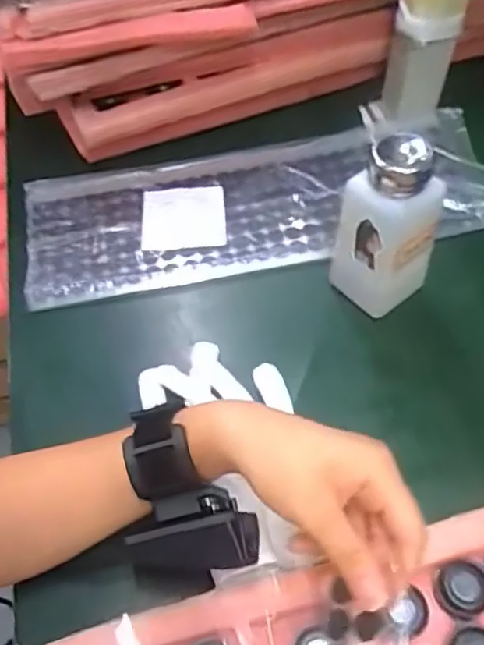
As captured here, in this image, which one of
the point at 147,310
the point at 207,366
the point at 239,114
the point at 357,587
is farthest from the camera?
the point at 239,114

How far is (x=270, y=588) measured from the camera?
328mm

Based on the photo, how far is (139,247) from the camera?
50.6 centimetres

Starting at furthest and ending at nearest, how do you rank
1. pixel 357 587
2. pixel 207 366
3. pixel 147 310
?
pixel 147 310 > pixel 207 366 > pixel 357 587

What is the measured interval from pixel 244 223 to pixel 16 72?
21.8 centimetres

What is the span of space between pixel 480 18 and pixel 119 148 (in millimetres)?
370

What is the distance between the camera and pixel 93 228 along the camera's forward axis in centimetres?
52.3

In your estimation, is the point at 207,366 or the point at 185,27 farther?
the point at 185,27

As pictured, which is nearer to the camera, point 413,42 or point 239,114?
point 413,42

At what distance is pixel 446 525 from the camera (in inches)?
13.58

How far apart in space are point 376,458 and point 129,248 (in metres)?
0.30

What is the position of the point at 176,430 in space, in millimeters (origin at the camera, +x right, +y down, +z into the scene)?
(-33, 55, 309)

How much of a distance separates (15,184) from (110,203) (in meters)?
0.09

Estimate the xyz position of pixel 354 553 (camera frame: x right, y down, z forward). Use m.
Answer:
(0.051, 0.104, 0.272)

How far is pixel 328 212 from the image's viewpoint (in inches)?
20.55

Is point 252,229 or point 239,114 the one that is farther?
point 239,114

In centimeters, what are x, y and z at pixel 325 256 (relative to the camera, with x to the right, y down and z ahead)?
(6.8, -5.3, 49.6)

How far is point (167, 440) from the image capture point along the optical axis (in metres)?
0.31

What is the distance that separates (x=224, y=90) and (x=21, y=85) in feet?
0.57

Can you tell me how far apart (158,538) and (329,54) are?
1.501 ft

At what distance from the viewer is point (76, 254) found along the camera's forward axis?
50.2 cm

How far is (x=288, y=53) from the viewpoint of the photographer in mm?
559

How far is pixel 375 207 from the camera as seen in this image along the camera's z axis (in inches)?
15.50
